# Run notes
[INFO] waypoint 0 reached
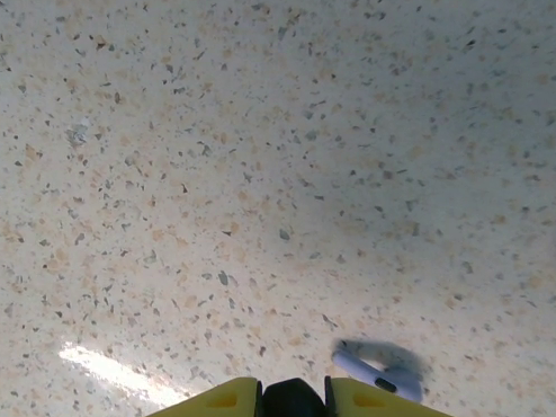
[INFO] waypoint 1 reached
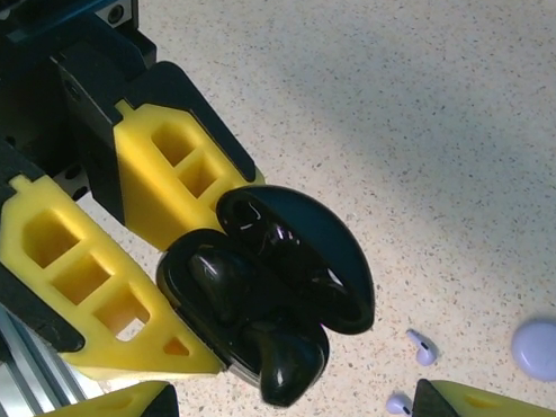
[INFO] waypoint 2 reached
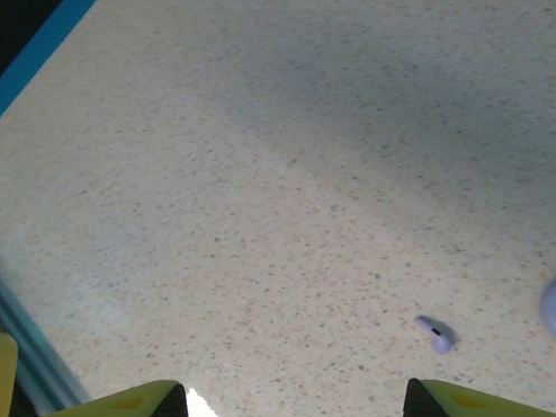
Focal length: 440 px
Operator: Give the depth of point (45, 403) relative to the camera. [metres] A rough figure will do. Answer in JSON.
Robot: {"estimate_m": 0.43}
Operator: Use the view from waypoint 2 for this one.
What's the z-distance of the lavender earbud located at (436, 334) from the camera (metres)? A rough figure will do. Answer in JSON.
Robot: {"estimate_m": 0.32}
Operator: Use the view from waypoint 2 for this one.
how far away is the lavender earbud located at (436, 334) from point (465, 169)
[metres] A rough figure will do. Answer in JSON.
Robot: {"estimate_m": 0.14}
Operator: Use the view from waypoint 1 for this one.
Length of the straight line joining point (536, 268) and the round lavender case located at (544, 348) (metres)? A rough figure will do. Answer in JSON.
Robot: {"estimate_m": 0.08}
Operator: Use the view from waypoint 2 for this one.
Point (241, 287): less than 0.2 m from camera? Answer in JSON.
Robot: {"estimate": false}
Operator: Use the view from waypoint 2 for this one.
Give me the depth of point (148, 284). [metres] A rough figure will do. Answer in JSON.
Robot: {"estimate_m": 0.43}
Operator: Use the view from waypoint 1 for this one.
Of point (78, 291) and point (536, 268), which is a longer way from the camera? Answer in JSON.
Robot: {"estimate": "point (536, 268)"}
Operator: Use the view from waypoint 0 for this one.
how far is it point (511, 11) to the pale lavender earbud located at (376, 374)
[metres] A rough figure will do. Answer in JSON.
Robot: {"estimate_m": 0.13}
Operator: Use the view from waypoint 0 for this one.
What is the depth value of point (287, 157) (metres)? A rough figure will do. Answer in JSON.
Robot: {"estimate_m": 0.15}
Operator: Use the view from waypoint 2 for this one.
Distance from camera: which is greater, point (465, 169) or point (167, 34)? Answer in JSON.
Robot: {"estimate": "point (167, 34)"}
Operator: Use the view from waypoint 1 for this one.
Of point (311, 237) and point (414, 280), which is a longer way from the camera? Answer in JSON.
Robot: {"estimate": "point (414, 280)"}
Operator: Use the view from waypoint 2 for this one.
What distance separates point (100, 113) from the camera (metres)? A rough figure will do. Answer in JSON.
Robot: {"estimate_m": 0.54}
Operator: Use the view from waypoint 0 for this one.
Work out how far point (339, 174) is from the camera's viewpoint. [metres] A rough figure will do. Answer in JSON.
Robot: {"estimate_m": 0.15}
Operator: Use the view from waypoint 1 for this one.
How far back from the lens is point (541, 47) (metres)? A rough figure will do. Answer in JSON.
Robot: {"estimate_m": 0.47}
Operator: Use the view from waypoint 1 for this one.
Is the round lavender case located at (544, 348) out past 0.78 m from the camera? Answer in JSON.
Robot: {"estimate": false}
